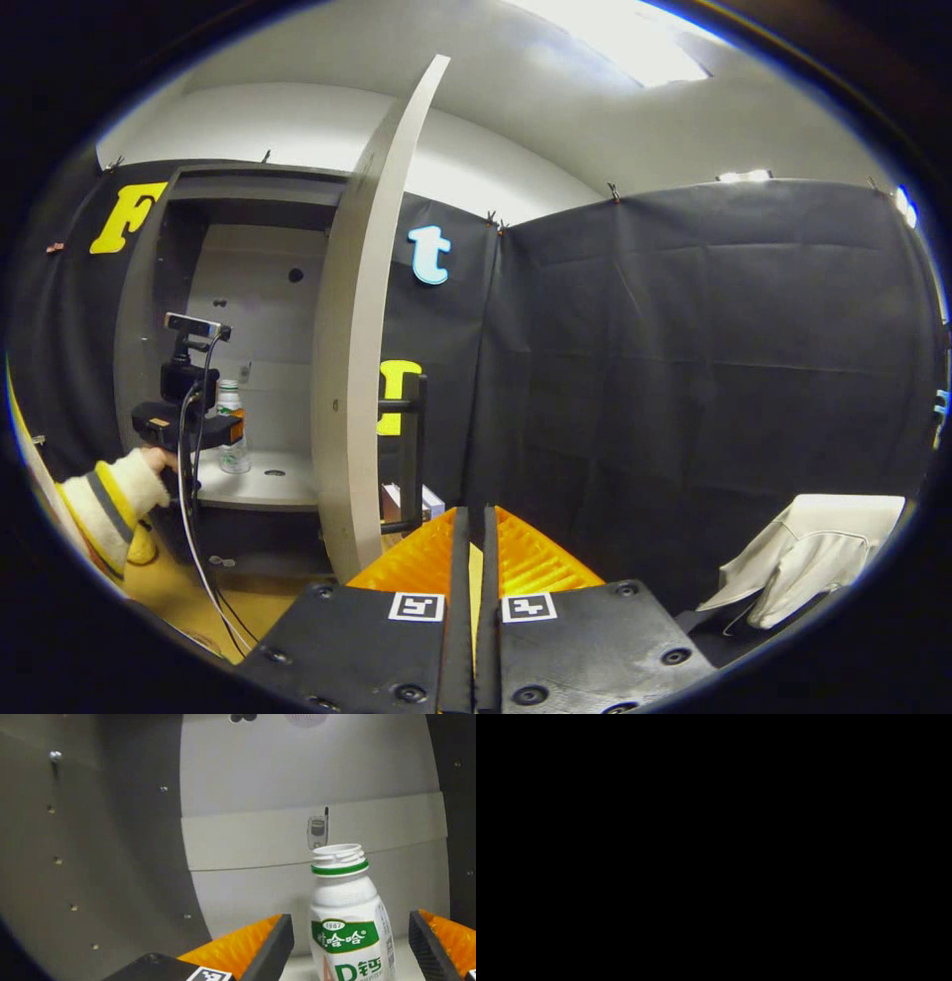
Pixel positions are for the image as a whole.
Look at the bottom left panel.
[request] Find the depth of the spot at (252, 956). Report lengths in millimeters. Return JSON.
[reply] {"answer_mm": 124}
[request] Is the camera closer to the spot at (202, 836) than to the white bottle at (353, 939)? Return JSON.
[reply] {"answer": false}
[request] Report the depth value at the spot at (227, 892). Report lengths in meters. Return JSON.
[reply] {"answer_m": 0.343}
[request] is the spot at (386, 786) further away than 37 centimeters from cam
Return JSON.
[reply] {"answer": false}
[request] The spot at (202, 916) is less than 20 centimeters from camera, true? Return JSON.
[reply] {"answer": false}
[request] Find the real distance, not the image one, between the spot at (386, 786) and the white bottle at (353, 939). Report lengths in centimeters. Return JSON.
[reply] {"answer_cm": 23.8}
